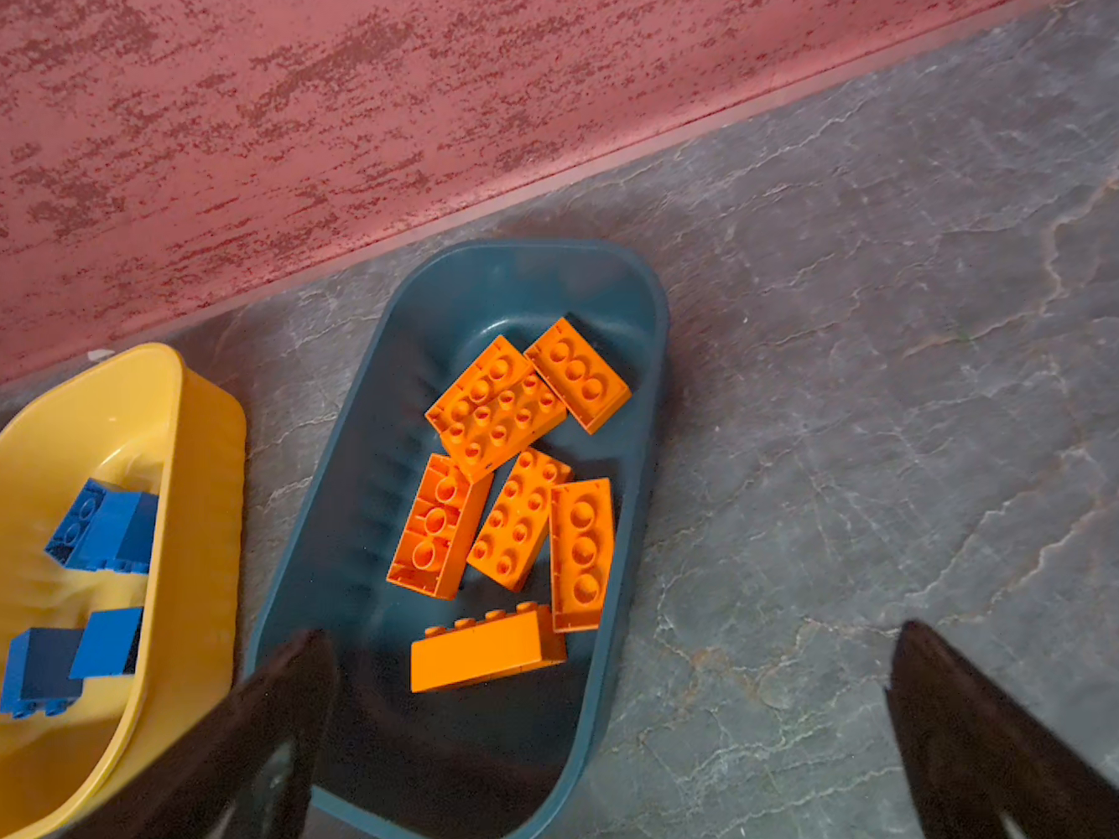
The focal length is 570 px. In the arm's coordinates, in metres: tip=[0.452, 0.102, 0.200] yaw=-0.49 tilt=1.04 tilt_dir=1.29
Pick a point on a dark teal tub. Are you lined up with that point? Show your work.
Dark teal tub: at (366, 462)
Going straight down, the gripper lands at: (743, 684)
Error right in the picture ~ -0.180 m
Error up in the picture ~ 0.099 m
Picture right, in the arm's axes = (cos(yaw), sin(yaw)) = (cos(-0.49), sin(-0.49)) = (0.882, -0.471)
Picture up, in the arm's axes = (-sin(yaw), cos(yaw)) = (0.471, 0.882)
Move = error right * picture right + error up * picture up = -0.180 * (0.882, -0.471) + 0.099 * (0.471, 0.882) = (-0.112, 0.172) m
Target = tip + move = (0.452, 0.102) + (-0.112, 0.172) = (0.340, 0.274) m
Length of the move = sqrt((-0.112)**2 + 0.172**2) = 0.205 m
Lined up (within 0.02 m)? 0.205 >= 0.02, so no
